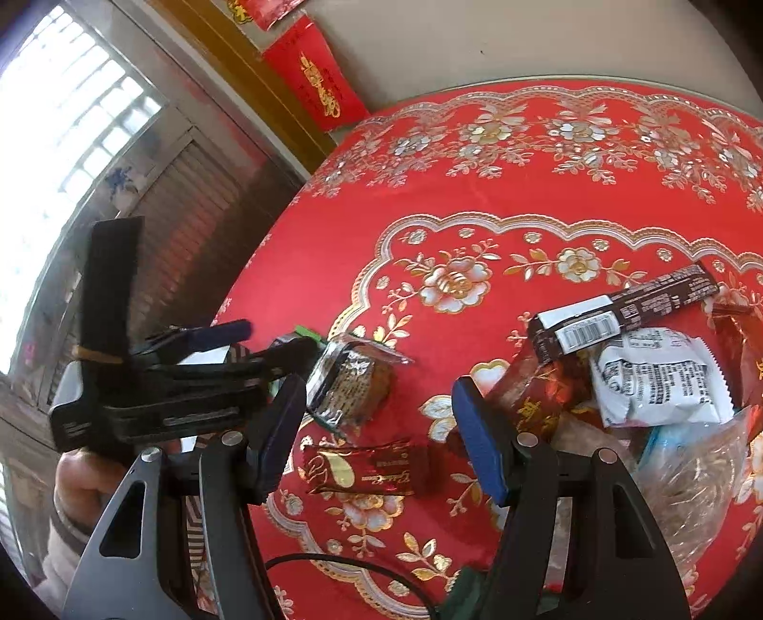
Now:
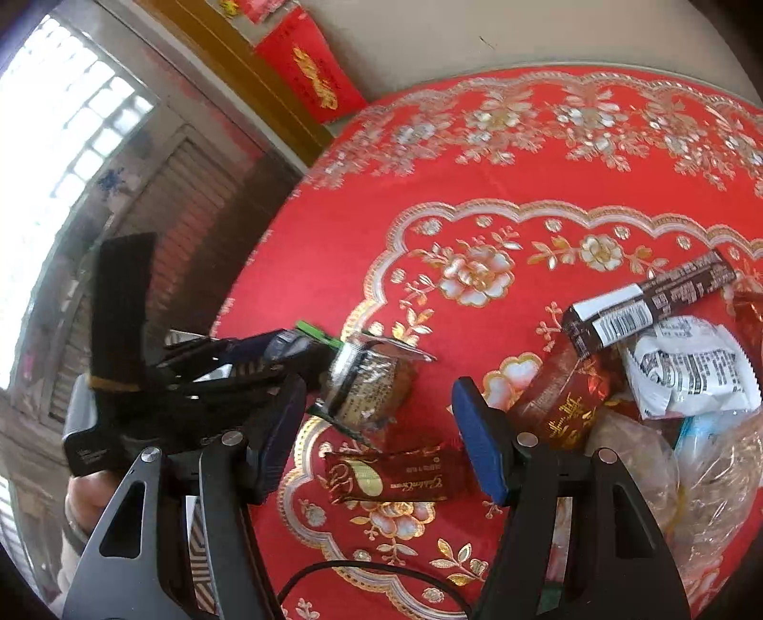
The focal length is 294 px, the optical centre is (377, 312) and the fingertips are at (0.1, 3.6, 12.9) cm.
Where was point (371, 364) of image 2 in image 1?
[352, 363]
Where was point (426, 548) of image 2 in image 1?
[393, 541]
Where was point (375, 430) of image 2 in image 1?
[351, 425]
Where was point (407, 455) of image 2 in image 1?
[379, 450]
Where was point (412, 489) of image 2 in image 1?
[382, 482]
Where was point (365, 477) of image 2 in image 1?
[339, 469]
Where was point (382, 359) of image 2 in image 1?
[362, 359]
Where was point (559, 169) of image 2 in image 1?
[544, 183]
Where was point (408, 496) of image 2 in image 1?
[378, 489]
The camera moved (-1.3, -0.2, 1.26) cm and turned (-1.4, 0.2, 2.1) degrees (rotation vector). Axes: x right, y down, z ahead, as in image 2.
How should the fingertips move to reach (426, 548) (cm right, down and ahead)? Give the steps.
Match in image 1: (393, 541)
Lens distortion: too large to triangulate
Depth by eye ≈ 11.7 cm
Right of the camera ≈ 2.6 cm
Down from the camera ≈ 12.6 cm
Offset = (right, down, depth) − fingertips = (2.6, 12.6, 11.7) − (0.1, 3.6, 12.9) = (2.5, 9.0, -1.2) cm
Between the fingers? no
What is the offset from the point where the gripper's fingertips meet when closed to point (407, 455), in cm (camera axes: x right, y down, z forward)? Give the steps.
Match in image 1: (379, 450)
Lens distortion: too large to triangulate
Depth by eye ≈ 13.9 cm
Right of the camera ≈ 1.6 cm
Down from the camera ≈ 7.4 cm
Offset = (right, down, depth) − fingertips = (1.6, 7.4, 13.9) − (0.1, 3.6, 12.9) = (1.5, 3.8, 1.0) cm
Between the fingers? no
